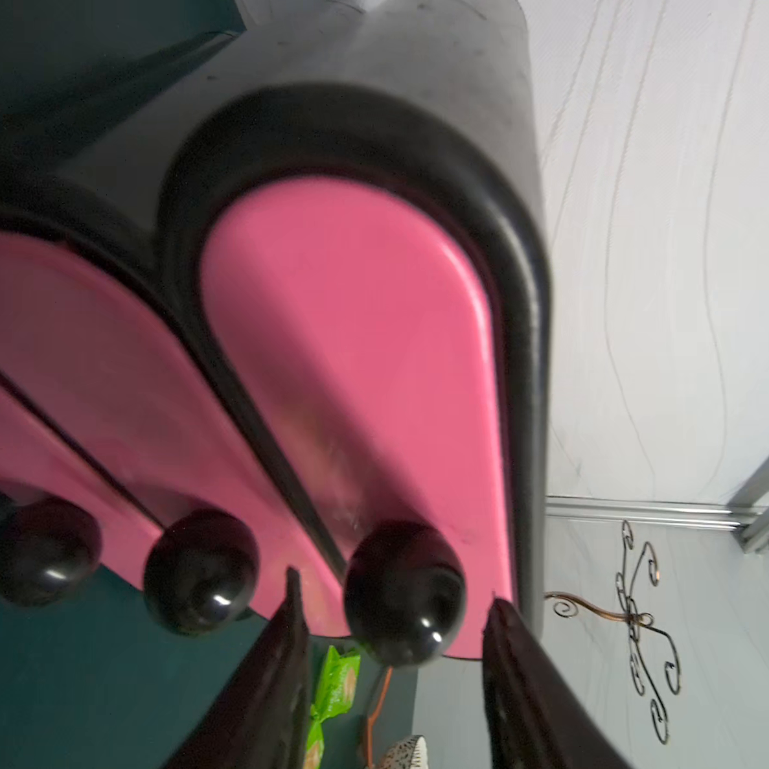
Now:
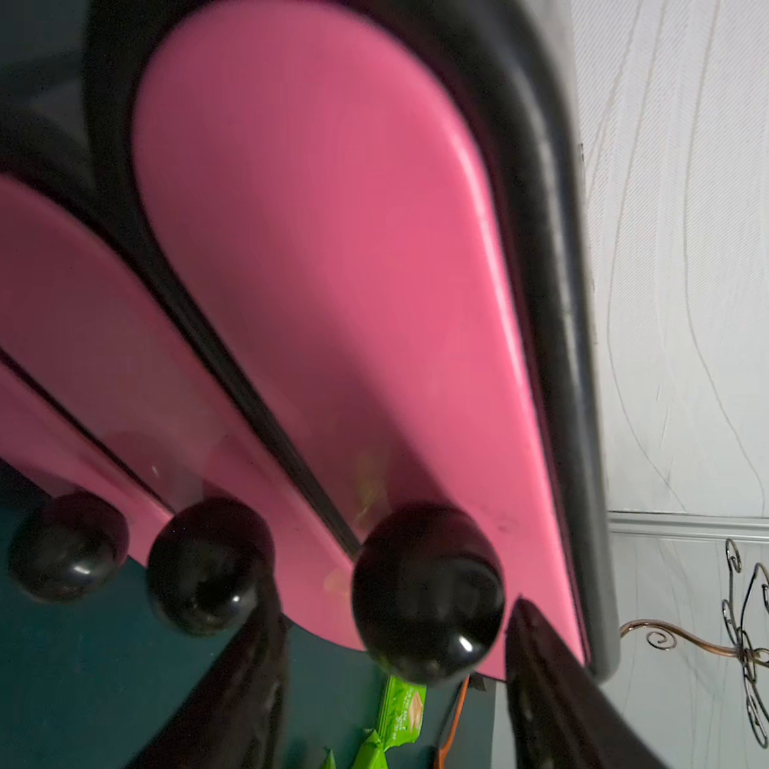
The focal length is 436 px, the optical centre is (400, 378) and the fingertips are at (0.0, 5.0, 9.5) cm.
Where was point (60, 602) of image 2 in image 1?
[33, 607]
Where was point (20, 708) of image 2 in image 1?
out of view
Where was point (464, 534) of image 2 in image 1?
[437, 547]
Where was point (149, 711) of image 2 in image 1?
[106, 702]
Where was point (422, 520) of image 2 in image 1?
[403, 537]
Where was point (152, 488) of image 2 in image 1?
[139, 500]
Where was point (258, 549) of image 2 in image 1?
[248, 557]
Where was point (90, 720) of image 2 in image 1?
[49, 714]
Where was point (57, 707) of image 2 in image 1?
[17, 704]
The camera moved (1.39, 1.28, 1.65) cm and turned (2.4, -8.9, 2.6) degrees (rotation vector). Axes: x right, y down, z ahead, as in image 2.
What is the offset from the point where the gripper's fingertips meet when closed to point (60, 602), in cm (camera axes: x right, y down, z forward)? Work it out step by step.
Same point in image 1: (33, 607)
Lens distortion: small
With the camera's turn undone = (33, 607) rotated by (-2.4, 8.9, -2.6) degrees = (139, 619)
Parallax in x = 139 − 60 = 79 px
Pixels from centre = 139 − 400 = -261 px
Depth = (focal length × move right − pixels from centre × move ahead) / parallax = (436 × 1.39 − (-261) × 1.65) / 79 = (606.04 − (-430.65)) / 79 = 1036.69 / 79 = 13.1 cm
Right of the camera ≈ -10.2 cm
Down from the camera ≈ 6.4 cm
Offset = (right, down, depth) − fingertips = (-10.2, 6.4, 13.1) − (0.0, 5.0, 9.5) = (-10.2, 1.4, 3.6) cm
Would the fingertips close on that exact spot? no
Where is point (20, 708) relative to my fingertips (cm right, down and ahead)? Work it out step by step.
Same point in image 1: out of view, so can't triangulate
Depth by eye ≈ 14.5 cm
Right of the camera ≈ -12.7 cm
Down from the camera ≈ 10.4 cm
Offset = (right, down, depth) − fingertips = (-12.7, 10.4, 14.5) − (0.0, 5.0, 9.5) = (-12.7, 5.4, 5.0) cm
Would the fingertips close on that exact spot? no
